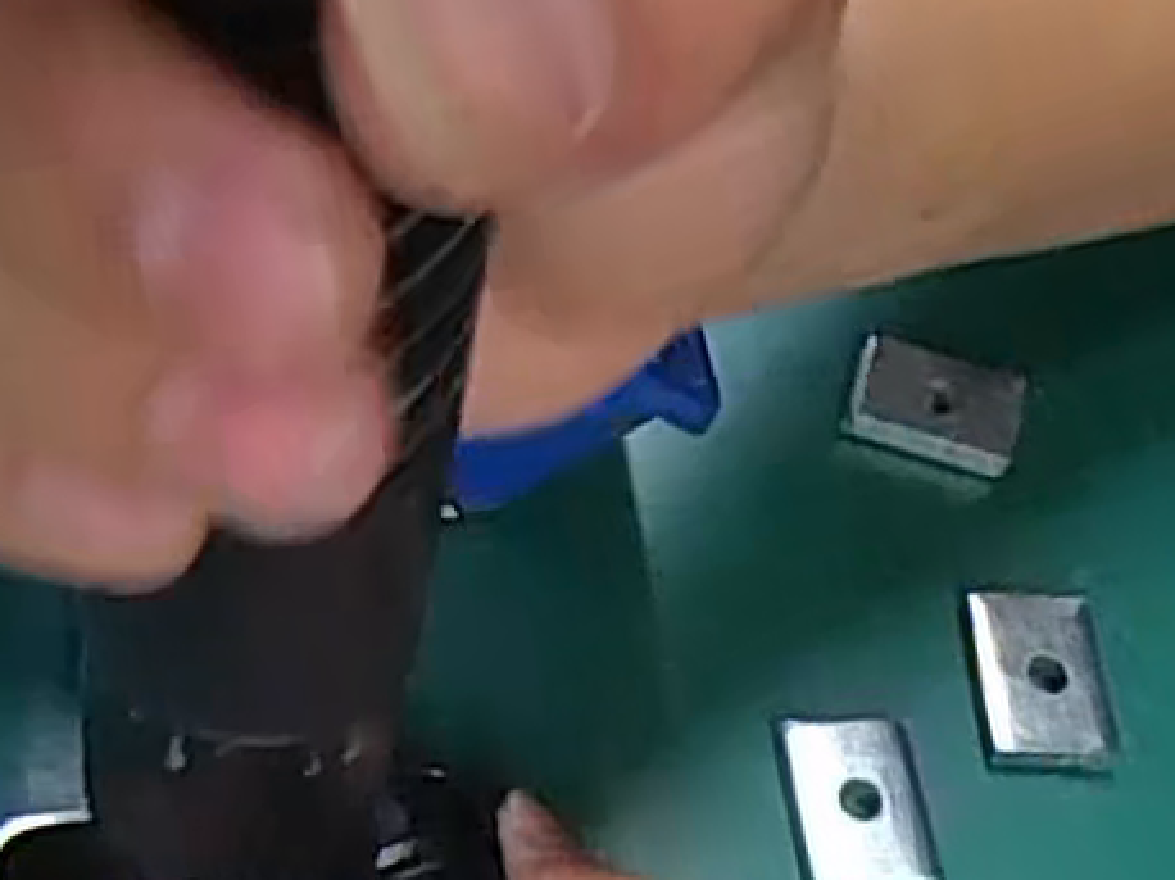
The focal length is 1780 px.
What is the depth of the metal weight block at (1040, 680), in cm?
28.4
